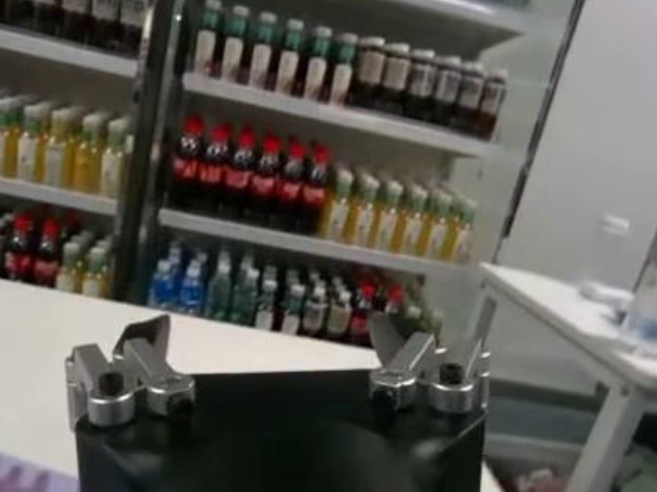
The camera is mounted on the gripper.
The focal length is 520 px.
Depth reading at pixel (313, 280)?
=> Approximately 1.6 m
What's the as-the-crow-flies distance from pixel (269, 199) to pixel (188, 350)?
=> Approximately 0.9 m
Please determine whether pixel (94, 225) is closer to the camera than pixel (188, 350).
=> No
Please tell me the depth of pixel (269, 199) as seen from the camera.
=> Approximately 1.4 m
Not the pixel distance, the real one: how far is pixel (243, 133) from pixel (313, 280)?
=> Approximately 0.5 m
